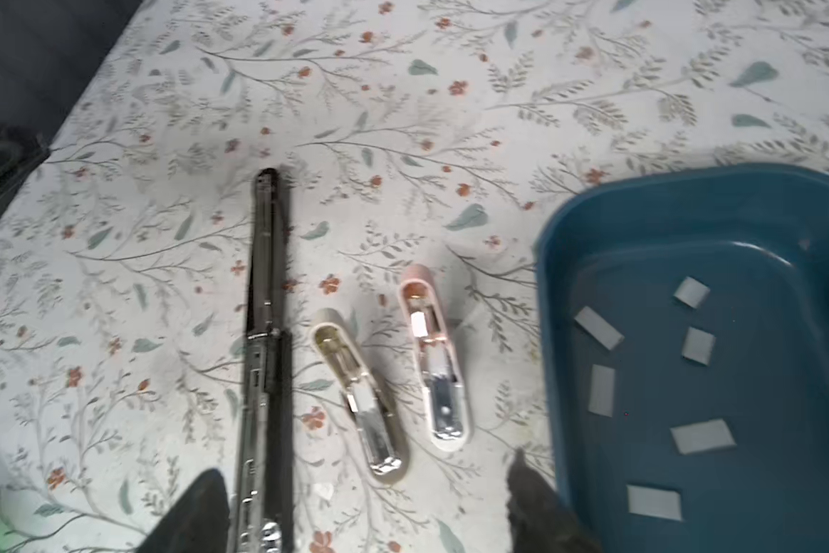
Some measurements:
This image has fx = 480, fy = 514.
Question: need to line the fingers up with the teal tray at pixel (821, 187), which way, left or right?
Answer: Right.

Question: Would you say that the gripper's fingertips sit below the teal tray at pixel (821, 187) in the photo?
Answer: Yes.

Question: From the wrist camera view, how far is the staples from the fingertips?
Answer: About 10.1 in.

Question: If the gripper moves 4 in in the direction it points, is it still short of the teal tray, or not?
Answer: Yes.

